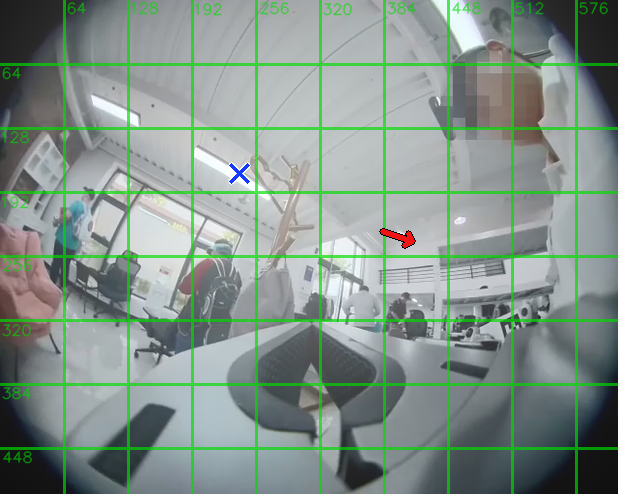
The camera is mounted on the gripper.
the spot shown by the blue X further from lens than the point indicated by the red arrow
nope

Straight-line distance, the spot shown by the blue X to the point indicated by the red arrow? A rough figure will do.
8.0 metres

